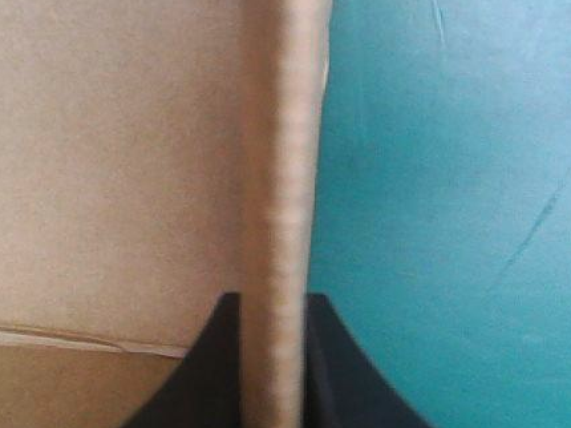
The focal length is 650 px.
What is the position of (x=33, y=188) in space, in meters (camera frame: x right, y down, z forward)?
(-0.064, -0.007, 0.165)

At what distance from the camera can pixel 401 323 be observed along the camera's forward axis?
17.7cm

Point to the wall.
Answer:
(288, 80)

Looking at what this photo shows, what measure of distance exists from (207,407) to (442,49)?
0.103 meters

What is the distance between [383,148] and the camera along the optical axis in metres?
0.161

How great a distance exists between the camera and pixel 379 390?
89mm

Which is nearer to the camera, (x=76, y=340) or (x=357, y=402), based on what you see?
(x=357, y=402)

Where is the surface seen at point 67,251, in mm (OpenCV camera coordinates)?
(-56, 10, 170)

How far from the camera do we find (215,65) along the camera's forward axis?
0.154m

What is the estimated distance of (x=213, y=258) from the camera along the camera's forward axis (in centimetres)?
16.8

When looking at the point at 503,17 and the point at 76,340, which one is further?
the point at 76,340

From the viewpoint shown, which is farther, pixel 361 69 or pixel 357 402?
pixel 361 69

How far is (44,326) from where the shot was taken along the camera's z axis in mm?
176

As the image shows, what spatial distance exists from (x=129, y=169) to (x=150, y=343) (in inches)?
1.90

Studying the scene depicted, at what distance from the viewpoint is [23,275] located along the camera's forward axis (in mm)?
172

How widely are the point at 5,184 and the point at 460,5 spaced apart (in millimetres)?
118

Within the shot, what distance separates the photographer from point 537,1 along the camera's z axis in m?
0.146

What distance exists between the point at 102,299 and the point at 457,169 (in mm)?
96
